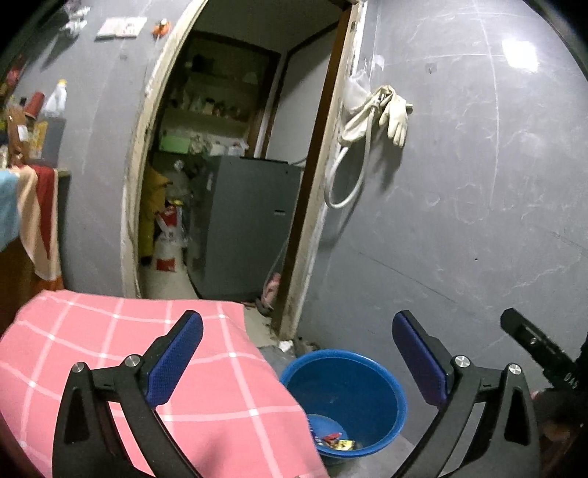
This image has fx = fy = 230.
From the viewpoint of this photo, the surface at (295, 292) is 105 cm away.
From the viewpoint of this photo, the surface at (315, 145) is 92 cm away.
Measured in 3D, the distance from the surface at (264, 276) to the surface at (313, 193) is 64 cm.
